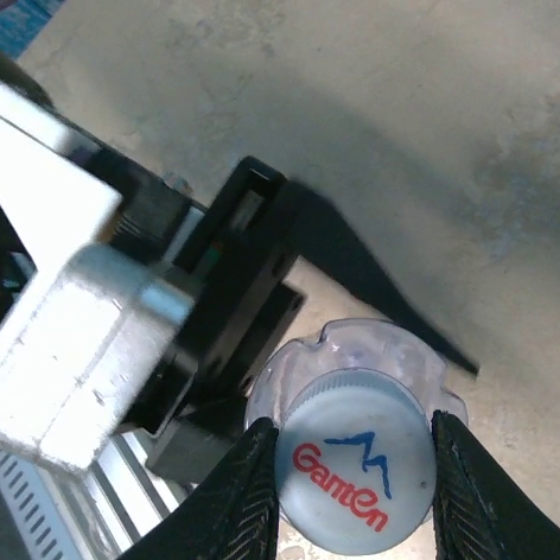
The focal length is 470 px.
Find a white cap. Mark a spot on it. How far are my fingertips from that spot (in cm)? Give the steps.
Where the fingertips would meet: at (357, 440), depth ≈ 9.6 cm
White cap: at (356, 469), depth ≈ 8.5 cm
Forward = object depth - fingertip depth = 8.5 - 9.6 = -1.1 cm
Right of the fingertips ≈ 0.0 cm
Down from the fingertips ≈ 0.2 cm
Straight-line distance = √(forward² + right² + down²) = √((-1.1)² + 0.0² + 0.2²) = 1.1 cm
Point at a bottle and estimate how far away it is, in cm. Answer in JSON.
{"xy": [351, 396], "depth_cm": 8.6}
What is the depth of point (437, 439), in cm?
8.9
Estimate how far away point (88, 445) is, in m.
0.093
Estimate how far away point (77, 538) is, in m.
0.350
